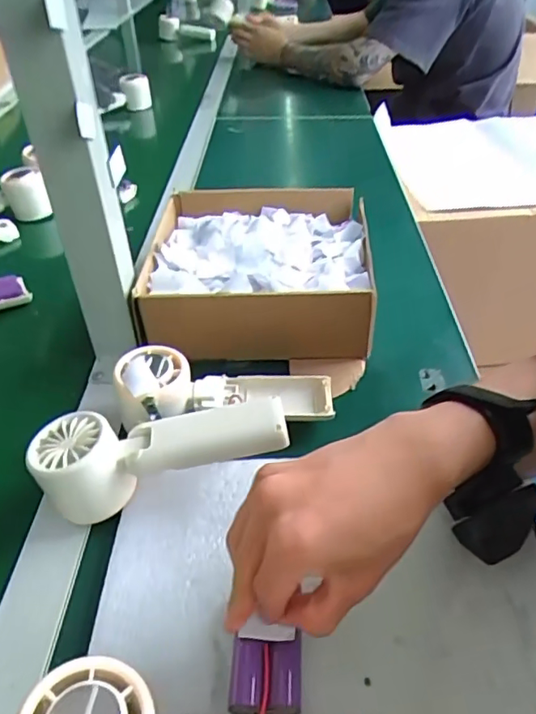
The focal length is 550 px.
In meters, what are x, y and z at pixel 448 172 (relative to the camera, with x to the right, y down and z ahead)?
(0.406, -0.417, 1.231)

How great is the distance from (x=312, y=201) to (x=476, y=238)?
42.3cm

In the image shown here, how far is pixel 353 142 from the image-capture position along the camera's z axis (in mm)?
1101

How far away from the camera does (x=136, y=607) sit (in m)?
0.32

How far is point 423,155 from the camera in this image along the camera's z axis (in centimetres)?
119.8

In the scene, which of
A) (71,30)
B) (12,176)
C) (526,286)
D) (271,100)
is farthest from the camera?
(271,100)

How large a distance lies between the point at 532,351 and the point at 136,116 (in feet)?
2.94

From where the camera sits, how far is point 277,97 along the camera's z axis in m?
1.28

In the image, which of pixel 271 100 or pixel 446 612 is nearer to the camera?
pixel 446 612

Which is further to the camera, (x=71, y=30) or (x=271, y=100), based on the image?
(x=271, y=100)

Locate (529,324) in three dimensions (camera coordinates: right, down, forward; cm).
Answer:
(48.4, -6.1, 101.3)

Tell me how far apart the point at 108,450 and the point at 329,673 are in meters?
0.18

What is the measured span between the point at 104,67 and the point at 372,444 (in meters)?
0.32

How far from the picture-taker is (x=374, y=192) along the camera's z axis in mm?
856

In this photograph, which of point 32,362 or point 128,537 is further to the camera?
point 32,362

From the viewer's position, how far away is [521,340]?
102.5cm

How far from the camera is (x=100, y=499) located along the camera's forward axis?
35.4 cm

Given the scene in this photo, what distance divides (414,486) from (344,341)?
227 mm

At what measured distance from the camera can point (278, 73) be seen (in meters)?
1.24

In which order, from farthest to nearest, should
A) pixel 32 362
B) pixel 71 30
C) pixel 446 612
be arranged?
pixel 32 362 > pixel 71 30 > pixel 446 612

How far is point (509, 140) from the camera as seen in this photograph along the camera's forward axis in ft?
4.08

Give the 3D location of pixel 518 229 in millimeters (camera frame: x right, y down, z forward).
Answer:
(416, -212, 908)

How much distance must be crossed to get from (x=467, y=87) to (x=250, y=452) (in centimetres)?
119.8
